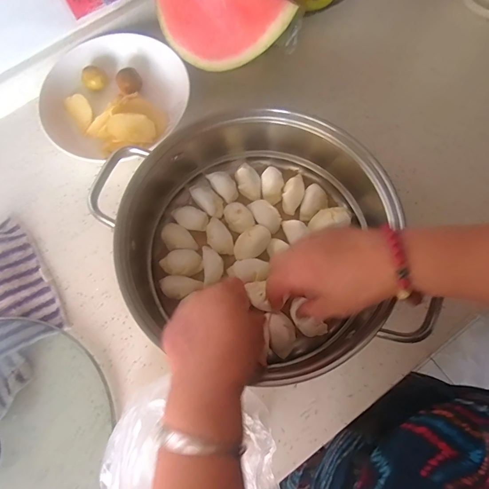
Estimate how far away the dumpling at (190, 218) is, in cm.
41.6
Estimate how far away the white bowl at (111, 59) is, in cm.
46.0
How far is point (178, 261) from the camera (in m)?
0.389
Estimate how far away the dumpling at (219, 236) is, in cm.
40.5
